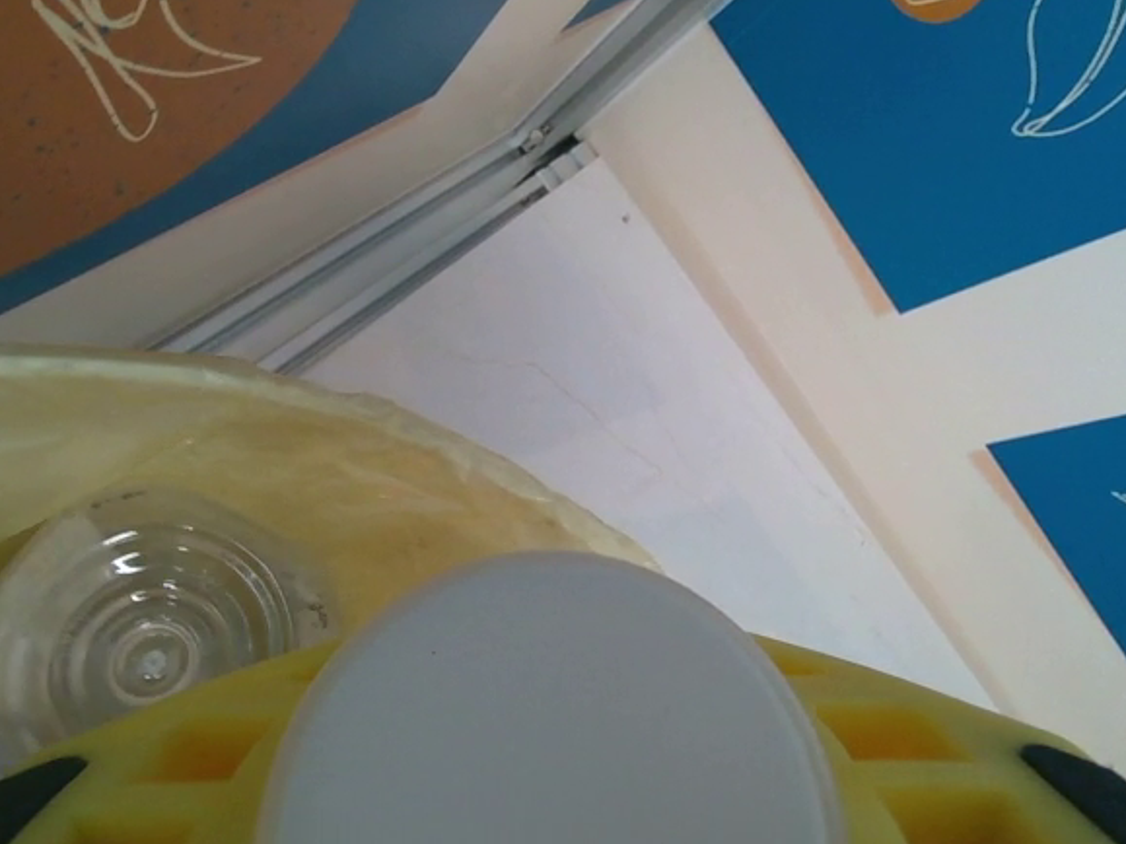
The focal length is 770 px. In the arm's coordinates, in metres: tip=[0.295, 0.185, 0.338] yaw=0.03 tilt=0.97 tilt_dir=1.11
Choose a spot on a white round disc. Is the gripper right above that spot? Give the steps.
White round disc: at (566, 689)
Going straight down, the gripper lands at: (146, 679)
Error right in the image ≈ -0.022 m, ignoring height (the point only appears right of the landing spot because of the viewpoint)
Error up in the image ≈ -0.001 m
Image right, in the arm's axes = (cos(yaw), sin(yaw)) = (cos(0.03), sin(0.03)) = (1.000, 0.030)
Image up, in the arm's axes = (-sin(yaw), cos(yaw)) = (-0.030, 1.000)
Move = error right × image right + error up × image up = -0.022 × (1.000, 0.030) + (-0.001) × (-0.030, 1.000) = (-0.022, -0.002) m
New position = tip + move = (0.295, 0.185) + (-0.022, -0.002) = (0.273, 0.183) m
Distance to move = √((-0.022)² + (-0.002)²) = 0.022 m
Lined up (within 0.02 m)? 0.022 ≥ 0.02, so no
